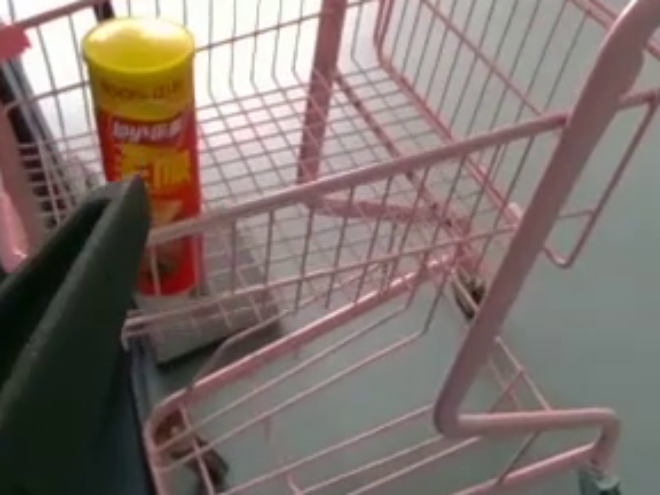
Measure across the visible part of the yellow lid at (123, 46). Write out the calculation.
Real span ≈ 6.9 cm
Edges: (83, 46), (195, 46)
Span in pixels = 195 − 83 = 112 px
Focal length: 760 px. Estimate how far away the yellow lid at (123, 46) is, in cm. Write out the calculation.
Distance = focal length × real span / span in pixels = 760 × 6.9 / 112 = 46.8 cm
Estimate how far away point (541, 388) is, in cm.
122.3
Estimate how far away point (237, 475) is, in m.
1.091
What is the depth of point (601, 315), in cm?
131.9
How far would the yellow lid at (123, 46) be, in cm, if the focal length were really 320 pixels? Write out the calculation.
Distance = focal length × real span / span in pixels = 320 × 6.9 / 112 = 19.7 cm
